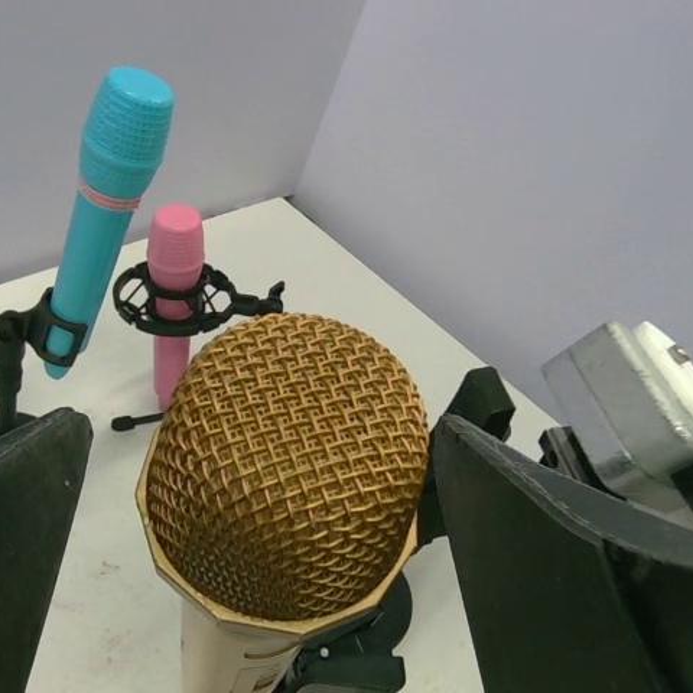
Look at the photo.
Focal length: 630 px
**Question:** If an ultrasonic sensor beside the lens pinged both, which echo would return first: the microphone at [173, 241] or the mic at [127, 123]?
**Answer:** The mic.

**Question:** If a point cloud filter discards everything nearer than a cutoff distance, which of the mic or the microphone could survive while the other is cut?
**Answer:** The microphone.

**Question:** Scanning sideways across the image, starting from which edge, right or left, would the microphone turn up sooner?
**Answer:** Left.

**Question:** If detections are sorted by top-left-origin y in ascending order, which comes first, the microphone or the mic?
**Answer:** The mic.

**Question:** Were the microphone exchanged with an item placed at the very middle of the picture, in which direction, right or left, would the microphone be carried?
**Answer:** Right.

